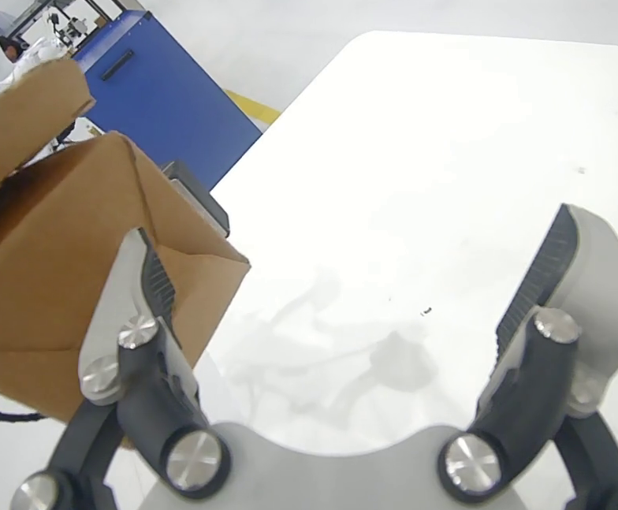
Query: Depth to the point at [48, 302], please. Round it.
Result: 12 cm
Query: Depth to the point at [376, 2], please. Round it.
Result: 214 cm
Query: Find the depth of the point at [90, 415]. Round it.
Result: 8 cm
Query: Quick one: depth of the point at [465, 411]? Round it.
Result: 32 cm
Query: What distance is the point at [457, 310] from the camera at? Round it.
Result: 36 cm
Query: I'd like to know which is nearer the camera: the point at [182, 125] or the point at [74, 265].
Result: the point at [74, 265]
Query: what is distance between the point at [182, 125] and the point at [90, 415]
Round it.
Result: 153 cm
